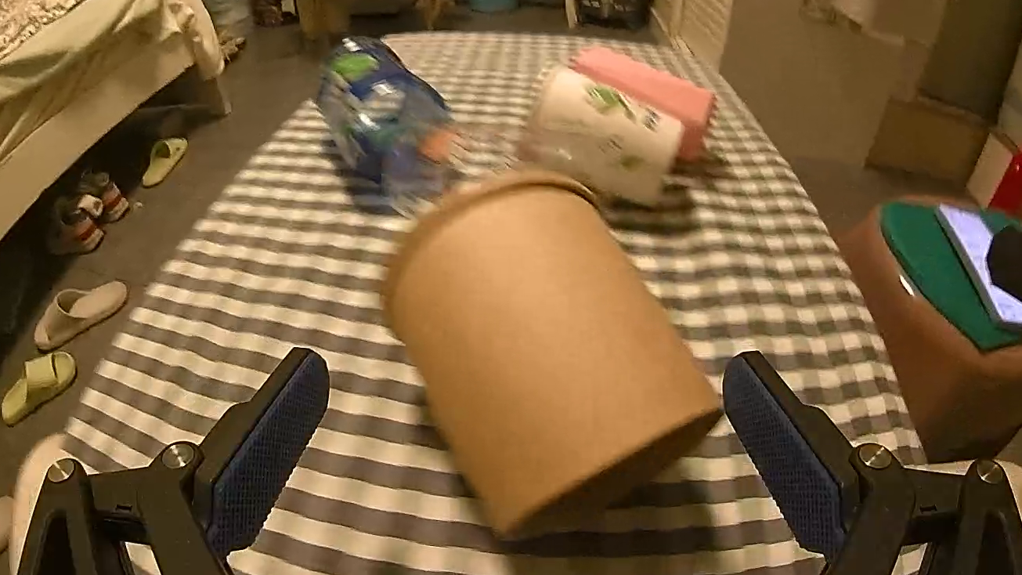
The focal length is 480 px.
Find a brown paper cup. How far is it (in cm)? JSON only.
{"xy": [566, 389], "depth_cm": 10.4}
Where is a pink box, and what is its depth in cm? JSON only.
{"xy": [666, 92], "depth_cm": 28.5}
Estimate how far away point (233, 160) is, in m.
1.23
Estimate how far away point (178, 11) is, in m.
1.10
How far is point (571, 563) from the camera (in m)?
0.12
